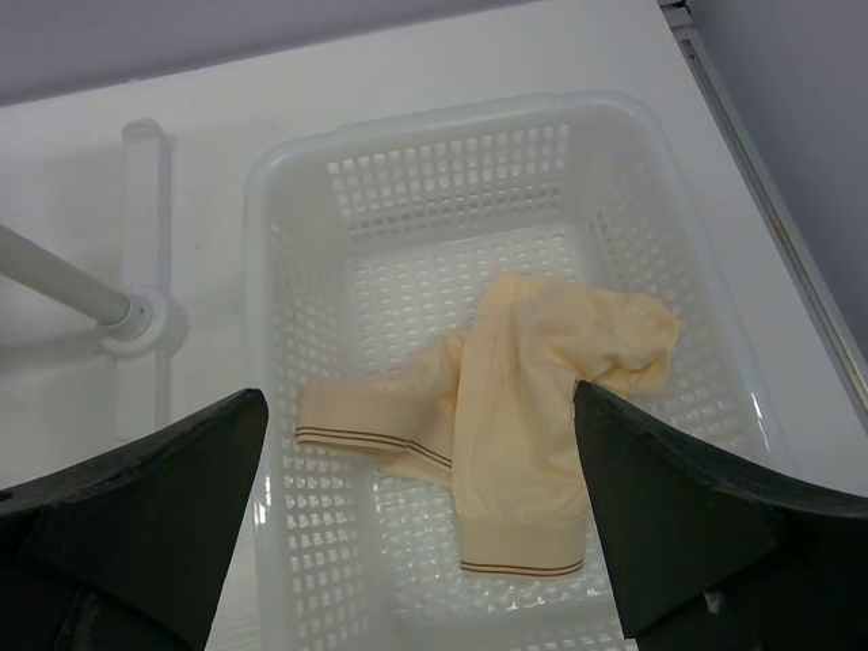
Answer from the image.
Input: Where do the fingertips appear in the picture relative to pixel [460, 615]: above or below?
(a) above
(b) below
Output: (a) above
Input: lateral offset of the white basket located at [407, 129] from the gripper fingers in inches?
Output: 0.5 inches left.
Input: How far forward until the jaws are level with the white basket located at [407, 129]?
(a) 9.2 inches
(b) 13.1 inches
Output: (a) 9.2 inches
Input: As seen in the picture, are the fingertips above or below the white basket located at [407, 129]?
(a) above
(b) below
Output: (b) below
